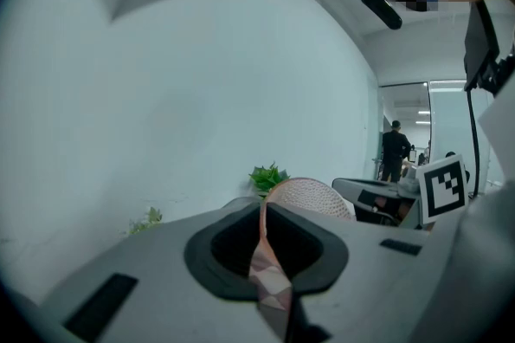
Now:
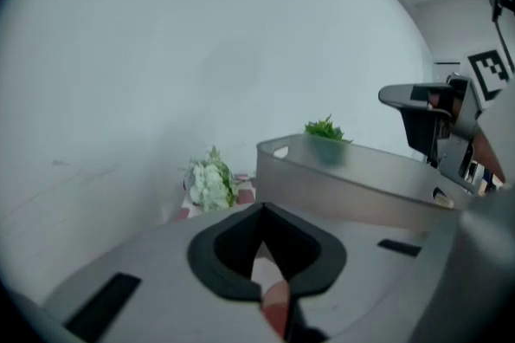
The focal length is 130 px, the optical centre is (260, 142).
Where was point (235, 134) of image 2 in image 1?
[176, 190]
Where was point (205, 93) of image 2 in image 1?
[140, 147]
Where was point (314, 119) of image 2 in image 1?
[259, 165]
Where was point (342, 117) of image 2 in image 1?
[288, 158]
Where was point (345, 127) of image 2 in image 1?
[292, 167]
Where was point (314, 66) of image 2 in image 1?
[258, 112]
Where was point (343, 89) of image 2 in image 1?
[288, 132]
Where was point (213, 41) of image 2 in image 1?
[149, 87]
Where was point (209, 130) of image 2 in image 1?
[147, 186]
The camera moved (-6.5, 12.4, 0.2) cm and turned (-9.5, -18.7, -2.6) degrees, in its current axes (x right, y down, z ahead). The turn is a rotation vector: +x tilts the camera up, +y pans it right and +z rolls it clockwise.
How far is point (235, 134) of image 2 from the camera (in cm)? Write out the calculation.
Same point in image 1: (176, 190)
Lens distortion: too large to triangulate
Depth ~ 53.8 cm
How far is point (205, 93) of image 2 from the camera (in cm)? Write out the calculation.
Same point in image 1: (140, 147)
Lens distortion: too large to triangulate
Depth ~ 46.6 cm
